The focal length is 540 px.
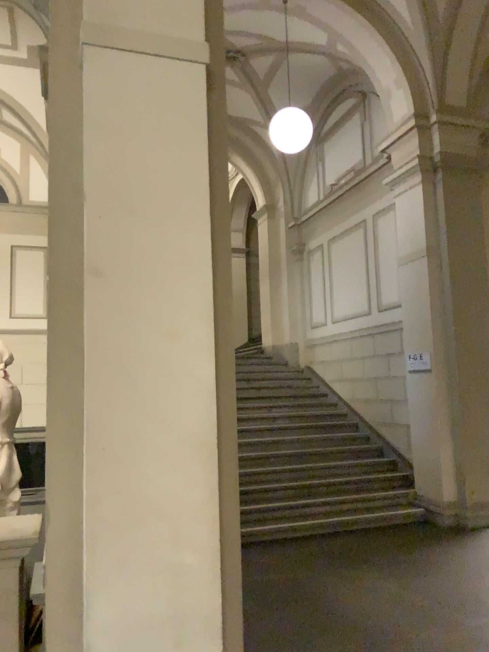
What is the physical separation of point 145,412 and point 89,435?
0.79 feet

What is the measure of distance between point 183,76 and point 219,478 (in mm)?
1834

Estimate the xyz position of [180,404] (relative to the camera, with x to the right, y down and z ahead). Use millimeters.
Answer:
(-275, 344, 2301)

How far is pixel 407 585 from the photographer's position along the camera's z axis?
4.13m

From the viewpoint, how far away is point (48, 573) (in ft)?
7.29

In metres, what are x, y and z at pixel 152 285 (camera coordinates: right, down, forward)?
(-0.40, -0.17, 2.34)

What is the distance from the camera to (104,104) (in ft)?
7.75

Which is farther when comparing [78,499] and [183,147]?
[183,147]

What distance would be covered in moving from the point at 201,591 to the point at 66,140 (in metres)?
2.04

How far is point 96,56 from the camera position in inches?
93.4

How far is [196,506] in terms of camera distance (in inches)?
89.2

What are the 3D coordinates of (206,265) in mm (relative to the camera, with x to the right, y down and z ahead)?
(-174, -263, 2398)

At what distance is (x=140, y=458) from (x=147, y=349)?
17.9 inches

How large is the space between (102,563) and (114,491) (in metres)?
0.27

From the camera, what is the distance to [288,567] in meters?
4.65

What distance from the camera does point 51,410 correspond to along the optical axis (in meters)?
2.32

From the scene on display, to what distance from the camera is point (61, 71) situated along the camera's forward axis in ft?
7.97

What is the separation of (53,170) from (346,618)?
3.36m

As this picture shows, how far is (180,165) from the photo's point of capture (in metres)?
2.42
